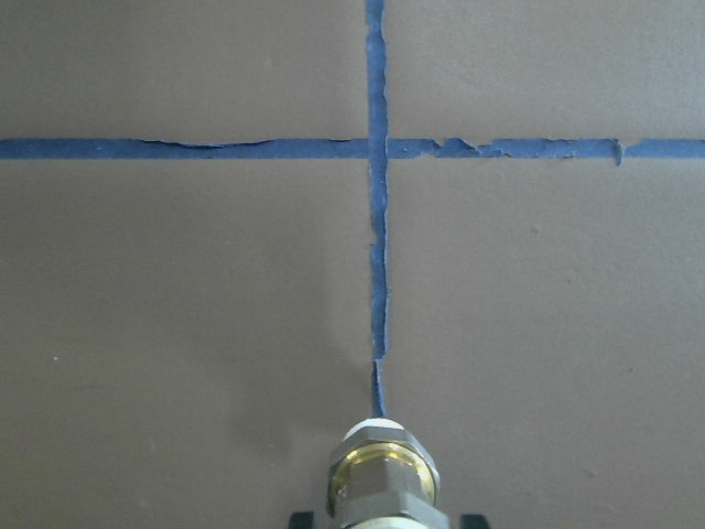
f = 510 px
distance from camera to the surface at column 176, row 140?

9.9 inches

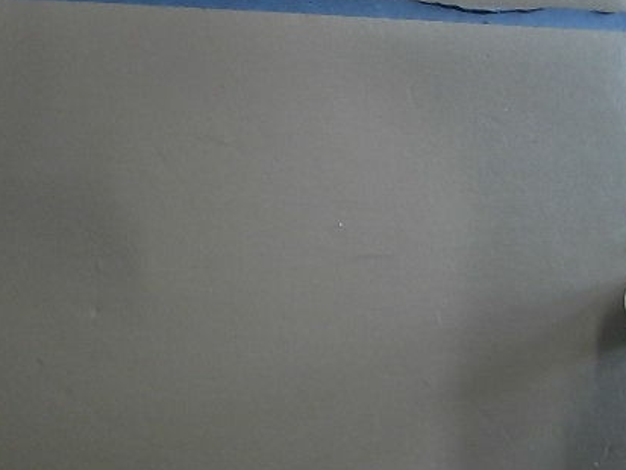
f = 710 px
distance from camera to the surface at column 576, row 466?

13.1 inches

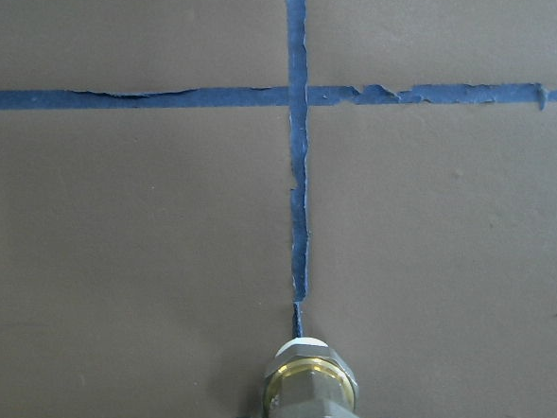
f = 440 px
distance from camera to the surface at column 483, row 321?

8.8 inches

